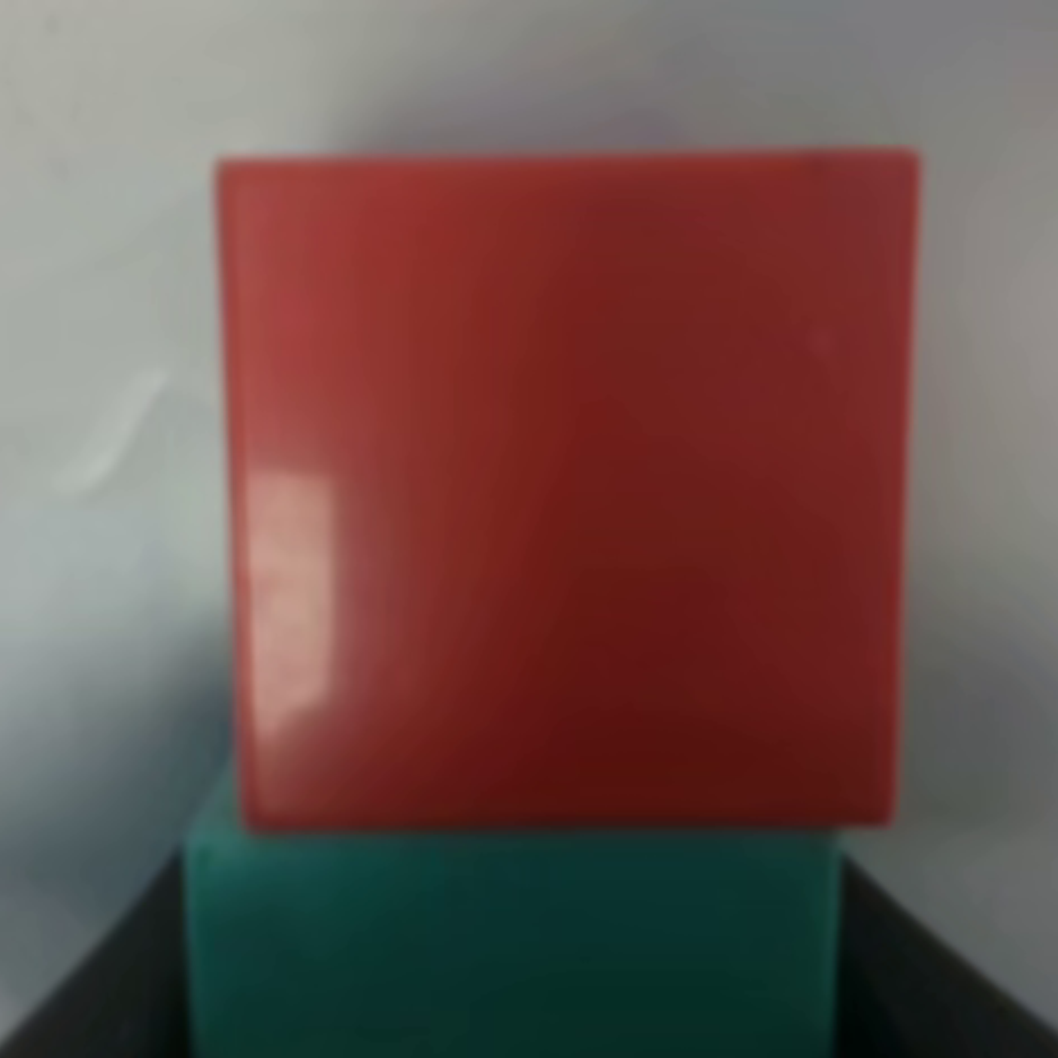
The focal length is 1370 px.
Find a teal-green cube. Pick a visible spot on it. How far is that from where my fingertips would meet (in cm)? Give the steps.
Where the fingertips would meet: at (464, 885), depth ≈ 12.0 cm
Teal-green cube: at (510, 959), depth ≈ 9.6 cm
Ahead = object depth - fingertip depth = 9.6 - 12.0 = -2.4 cm
Right of the fingertips ≈ 0.3 cm
Down from the fingertips ≈ -0.1 cm
Distance = sqrt(ahead^2 + right^2 + down^2) = sqrt((-2.4)^2 + 0.3^2 + (-0.1)^2) = 2.4 cm
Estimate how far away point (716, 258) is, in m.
0.083
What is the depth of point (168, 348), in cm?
11.9
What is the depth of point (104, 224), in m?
0.117
